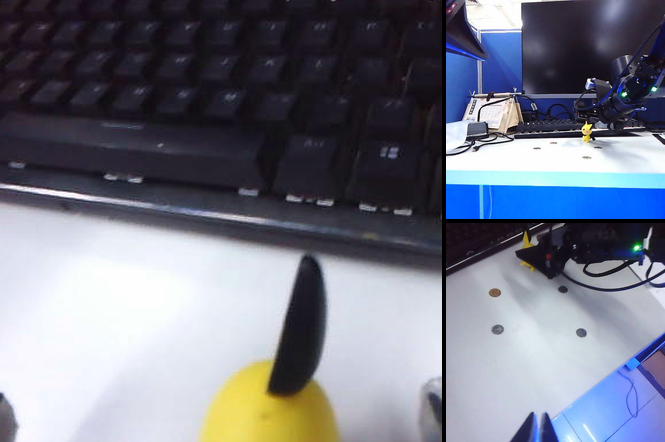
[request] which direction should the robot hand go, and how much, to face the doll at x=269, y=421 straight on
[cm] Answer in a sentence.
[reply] Aiming the tool tip at the doll at x=269, y=421 without moving forward requires 1.0 cm right and 0.6 cm down.
